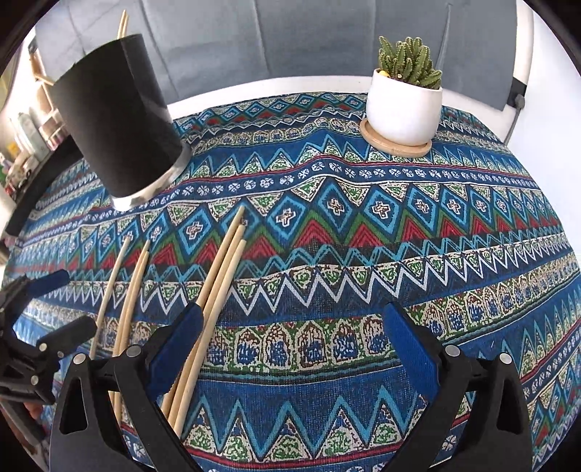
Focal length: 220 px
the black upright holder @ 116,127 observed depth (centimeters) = 13.0
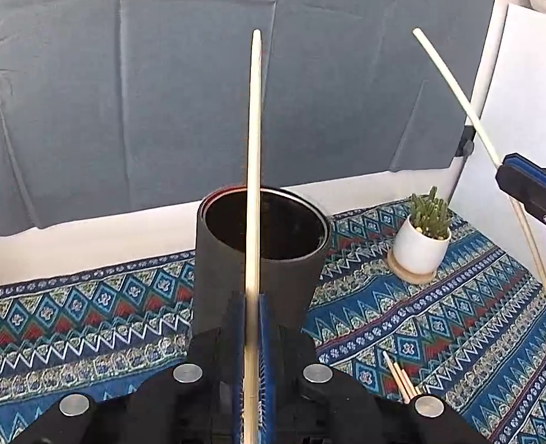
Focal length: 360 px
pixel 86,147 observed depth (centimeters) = 41.9
